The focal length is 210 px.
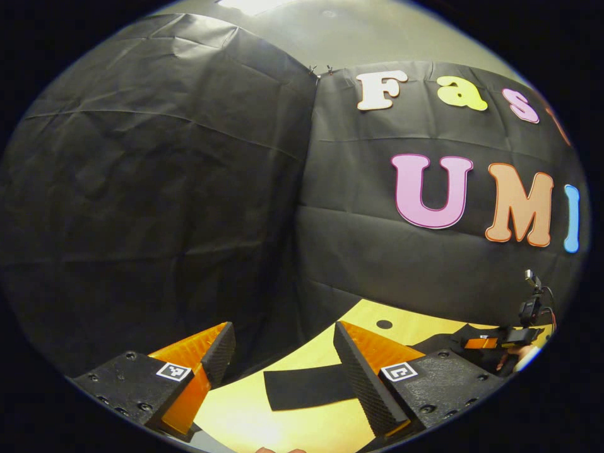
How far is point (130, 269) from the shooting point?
0.298 meters

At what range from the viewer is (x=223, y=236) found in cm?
52.9

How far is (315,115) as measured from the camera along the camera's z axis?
0.913 m

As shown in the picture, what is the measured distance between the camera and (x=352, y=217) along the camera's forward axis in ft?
2.533

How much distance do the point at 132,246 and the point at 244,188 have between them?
38.4 cm

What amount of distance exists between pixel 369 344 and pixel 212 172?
53.8 cm

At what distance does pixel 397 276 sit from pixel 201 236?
64.2 cm

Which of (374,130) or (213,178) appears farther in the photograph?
(374,130)

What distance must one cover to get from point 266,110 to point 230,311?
0.820 m

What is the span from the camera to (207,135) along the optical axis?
1.465 feet

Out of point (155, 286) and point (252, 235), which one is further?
point (252, 235)

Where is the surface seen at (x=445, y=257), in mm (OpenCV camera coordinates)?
(469, 112, 521)

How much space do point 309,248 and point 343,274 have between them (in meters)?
0.210

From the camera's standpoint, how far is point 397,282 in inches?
24.72

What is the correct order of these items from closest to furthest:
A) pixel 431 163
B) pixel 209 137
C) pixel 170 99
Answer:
1. pixel 170 99
2. pixel 209 137
3. pixel 431 163

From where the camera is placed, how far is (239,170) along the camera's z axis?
570 millimetres

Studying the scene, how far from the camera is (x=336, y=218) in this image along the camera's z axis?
81.8 centimetres

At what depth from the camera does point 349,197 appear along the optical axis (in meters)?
0.784

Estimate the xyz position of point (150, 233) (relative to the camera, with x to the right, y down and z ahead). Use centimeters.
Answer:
(-32.7, 1.7, 34.2)

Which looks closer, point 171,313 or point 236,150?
point 171,313

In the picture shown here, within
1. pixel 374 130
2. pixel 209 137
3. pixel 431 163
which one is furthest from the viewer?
pixel 374 130

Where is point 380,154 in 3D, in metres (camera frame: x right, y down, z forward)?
(0.317, -0.320, 0.702)

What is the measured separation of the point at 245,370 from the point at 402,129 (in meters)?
1.311
